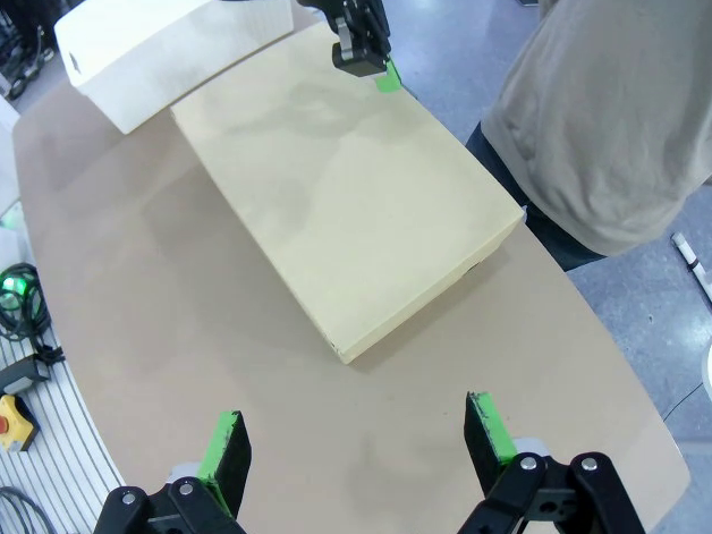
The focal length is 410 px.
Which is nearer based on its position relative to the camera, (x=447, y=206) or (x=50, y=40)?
(x=447, y=206)

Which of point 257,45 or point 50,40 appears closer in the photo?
point 257,45

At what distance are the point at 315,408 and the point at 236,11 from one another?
0.546 meters

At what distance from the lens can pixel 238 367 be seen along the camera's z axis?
448mm

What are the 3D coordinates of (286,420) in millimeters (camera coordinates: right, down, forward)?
(-77, 168, 428)

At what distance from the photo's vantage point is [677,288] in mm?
1323

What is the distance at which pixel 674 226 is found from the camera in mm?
1399

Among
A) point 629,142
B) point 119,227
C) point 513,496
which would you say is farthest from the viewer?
point 119,227

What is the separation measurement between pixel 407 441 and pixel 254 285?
25.0cm

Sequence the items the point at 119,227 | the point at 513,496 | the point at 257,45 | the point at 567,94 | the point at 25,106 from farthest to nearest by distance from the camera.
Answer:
the point at 25,106
the point at 257,45
the point at 119,227
the point at 567,94
the point at 513,496

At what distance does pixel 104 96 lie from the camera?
0.471 m

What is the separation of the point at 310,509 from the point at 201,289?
0.288 m

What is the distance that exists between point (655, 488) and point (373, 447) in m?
0.381

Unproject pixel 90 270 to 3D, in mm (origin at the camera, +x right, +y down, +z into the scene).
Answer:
(-373, 2, 495)

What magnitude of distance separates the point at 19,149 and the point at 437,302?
80.5 cm

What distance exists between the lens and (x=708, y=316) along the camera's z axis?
1.274 m

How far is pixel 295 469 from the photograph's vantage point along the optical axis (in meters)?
0.411

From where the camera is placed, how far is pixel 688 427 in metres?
1.143

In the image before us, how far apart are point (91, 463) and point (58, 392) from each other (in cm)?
14.2

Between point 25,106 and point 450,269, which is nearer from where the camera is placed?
point 450,269

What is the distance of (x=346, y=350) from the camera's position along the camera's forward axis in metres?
0.330

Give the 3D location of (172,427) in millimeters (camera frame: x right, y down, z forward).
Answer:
(-217, 189, 428)

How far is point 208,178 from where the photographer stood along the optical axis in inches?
20.68
